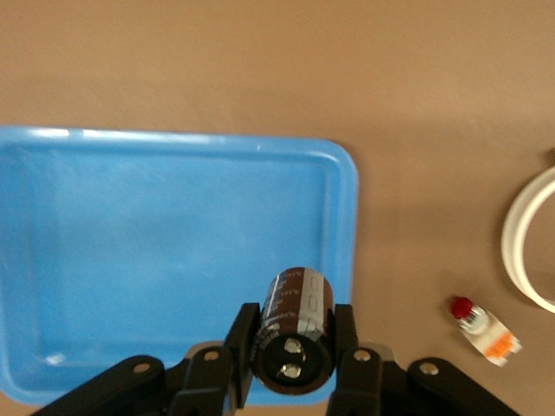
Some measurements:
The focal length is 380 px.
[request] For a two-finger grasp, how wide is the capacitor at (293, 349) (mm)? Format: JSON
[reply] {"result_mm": 26}
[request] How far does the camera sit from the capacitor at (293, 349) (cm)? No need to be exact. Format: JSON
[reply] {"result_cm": 13}
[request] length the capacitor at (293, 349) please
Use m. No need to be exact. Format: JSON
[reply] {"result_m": 0.05}
